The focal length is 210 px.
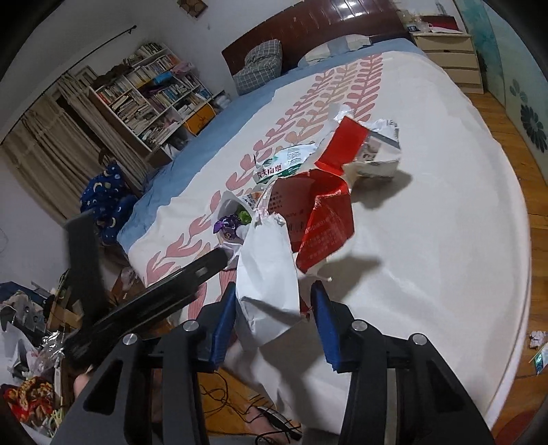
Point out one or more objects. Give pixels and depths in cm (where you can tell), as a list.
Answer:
- wooden floor (514, 136)
- red foil wrapper (322, 225): 11.7 cm
- white paper bag (267, 274): 9.8 cm

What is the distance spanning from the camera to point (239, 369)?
14.7cm

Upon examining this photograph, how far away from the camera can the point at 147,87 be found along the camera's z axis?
5.442ft

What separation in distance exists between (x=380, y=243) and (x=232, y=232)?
0.160 metres

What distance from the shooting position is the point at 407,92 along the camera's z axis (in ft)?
1.007

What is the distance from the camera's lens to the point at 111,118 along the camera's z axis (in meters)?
1.452

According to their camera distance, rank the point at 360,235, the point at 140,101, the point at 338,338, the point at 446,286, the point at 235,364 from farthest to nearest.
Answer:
the point at 140,101, the point at 360,235, the point at 235,364, the point at 446,286, the point at 338,338

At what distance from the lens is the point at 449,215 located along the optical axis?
0.447 ft

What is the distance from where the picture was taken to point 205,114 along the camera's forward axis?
6.542 feet

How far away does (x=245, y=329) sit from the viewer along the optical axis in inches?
3.85

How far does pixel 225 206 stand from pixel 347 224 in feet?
0.541

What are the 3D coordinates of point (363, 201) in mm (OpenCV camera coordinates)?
(90, -33, 195)

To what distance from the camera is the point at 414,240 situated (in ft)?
0.471

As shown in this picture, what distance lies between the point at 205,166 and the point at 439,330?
0.792 meters

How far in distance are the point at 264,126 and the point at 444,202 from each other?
63.9 centimetres

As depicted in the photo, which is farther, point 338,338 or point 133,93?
point 133,93

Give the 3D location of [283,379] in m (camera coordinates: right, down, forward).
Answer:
(0.007, 0.101, 0.123)

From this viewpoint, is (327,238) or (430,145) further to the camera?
(430,145)
